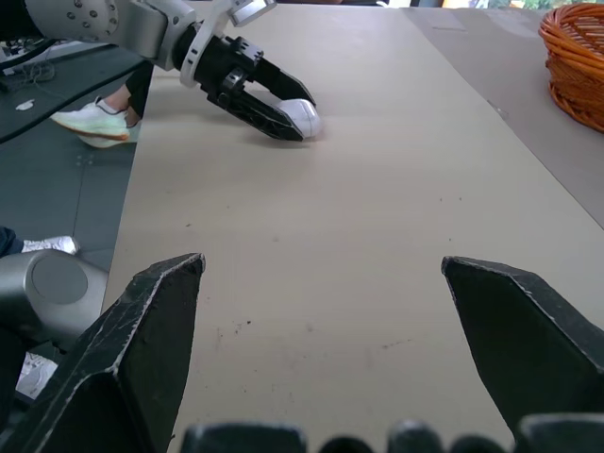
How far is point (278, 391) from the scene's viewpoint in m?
0.193

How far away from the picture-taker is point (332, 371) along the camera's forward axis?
202mm

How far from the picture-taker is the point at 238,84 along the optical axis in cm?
32.2

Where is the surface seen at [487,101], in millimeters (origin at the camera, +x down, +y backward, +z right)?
(-146, -422, 213)

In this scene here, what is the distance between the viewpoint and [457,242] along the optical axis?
0.272 metres

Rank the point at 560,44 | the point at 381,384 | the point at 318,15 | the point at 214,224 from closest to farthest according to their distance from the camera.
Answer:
the point at 381,384 < the point at 214,224 < the point at 560,44 < the point at 318,15

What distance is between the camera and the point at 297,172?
31.3cm

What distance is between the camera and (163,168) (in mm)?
308

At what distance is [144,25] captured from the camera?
314mm

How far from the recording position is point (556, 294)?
70 millimetres

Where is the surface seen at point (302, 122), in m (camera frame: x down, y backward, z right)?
(-0.098, -0.343, -0.001)

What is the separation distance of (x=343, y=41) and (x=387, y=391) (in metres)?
0.467

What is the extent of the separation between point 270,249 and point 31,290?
0.224 m

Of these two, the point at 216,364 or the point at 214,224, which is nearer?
the point at 216,364

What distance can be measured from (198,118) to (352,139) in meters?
0.149

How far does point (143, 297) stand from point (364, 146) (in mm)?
299

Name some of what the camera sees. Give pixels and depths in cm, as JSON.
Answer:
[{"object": "case", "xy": [308, 117], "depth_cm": 34.5}]

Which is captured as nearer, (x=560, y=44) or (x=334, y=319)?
(x=334, y=319)
